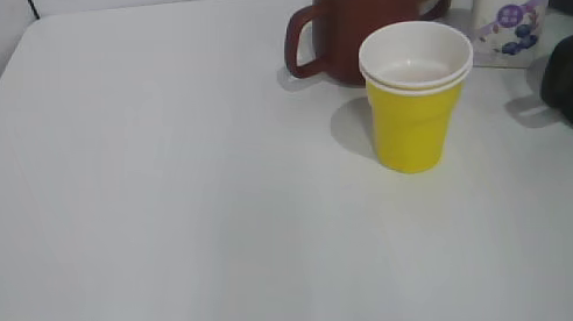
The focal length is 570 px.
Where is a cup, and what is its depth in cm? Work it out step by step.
Location: (416, 94)
Opposite edges: (415, 21), (415, 172)
Size in pixels = 172 - 21 = 151 px
Actual size ≈ 10.1 cm
Distance = focal length × actual size / size in pixels = 570 × 10.1 / 151 = 38.1 cm
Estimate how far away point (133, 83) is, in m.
0.51
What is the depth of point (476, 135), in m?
0.43
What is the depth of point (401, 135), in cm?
38.0
